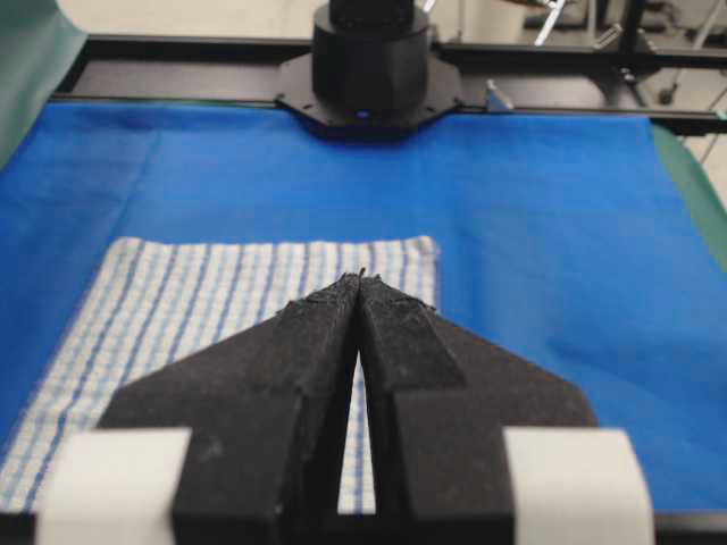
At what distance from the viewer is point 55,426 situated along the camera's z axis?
0.095 meters

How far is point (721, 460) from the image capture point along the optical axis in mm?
87

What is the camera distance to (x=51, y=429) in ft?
0.310

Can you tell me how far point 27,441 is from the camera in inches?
3.53

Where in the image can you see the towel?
(205, 308)

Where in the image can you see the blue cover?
(546,227)
